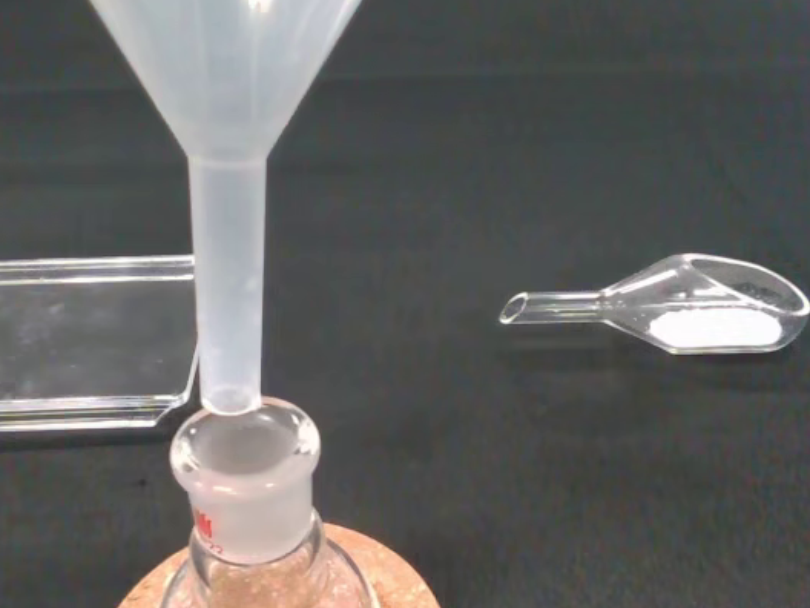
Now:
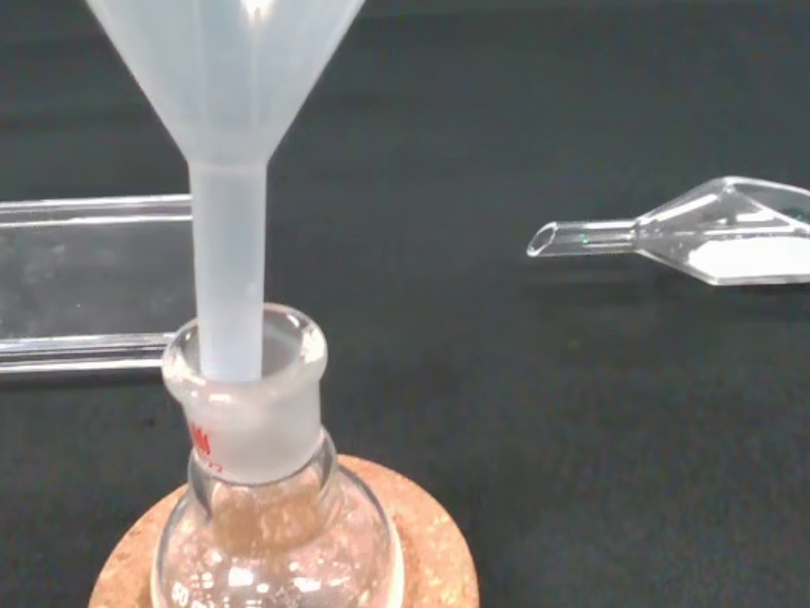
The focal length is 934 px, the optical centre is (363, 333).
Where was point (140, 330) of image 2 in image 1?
[134, 392]
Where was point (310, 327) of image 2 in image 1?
[307, 421]
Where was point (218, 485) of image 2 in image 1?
[216, 563]
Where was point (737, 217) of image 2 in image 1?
[693, 291]
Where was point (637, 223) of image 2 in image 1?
[602, 295]
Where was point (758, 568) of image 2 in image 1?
out of view
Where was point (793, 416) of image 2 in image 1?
[745, 484]
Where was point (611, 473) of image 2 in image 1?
[576, 538]
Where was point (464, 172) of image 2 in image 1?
[440, 237]
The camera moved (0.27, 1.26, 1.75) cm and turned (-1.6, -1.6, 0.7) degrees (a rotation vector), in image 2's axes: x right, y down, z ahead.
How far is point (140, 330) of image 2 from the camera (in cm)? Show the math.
In image 1: (134, 392)
Lens distortion: small
Without the rotation = (134, 392) rotated by (1.6, 1.6, -0.7) degrees = (162, 368)
Shift in y = 368 − 330 = 38 px
Pixels from centre = 368 − 333 = 35 px
Depth = (focal length × move down − pixels from centre × move ahead) / shift = (934 × 1.26 − 35 × 1.75) / 38 = (1176.84 − 61.25) / 38 = 1115.59 / 38 = 29.4 cm
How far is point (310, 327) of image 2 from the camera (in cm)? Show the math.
In image 1: (307, 421)
Lens distortion: small
Without the rotation = (307, 421) rotated by (1.6, 1.6, -0.7) degrees = (334, 395)
Shift in y = 395 − 327 = 68 px
Pixels from centre = 395 − 333 = 62 px
Depth = (focal length × move down − pixels from centre × move ahead) / shift = (934 × 1.26 − 62 × 1.75) / 68 = (1176.84 − 108.5) / 68 = 1068.34 / 68 = 15.7 cm
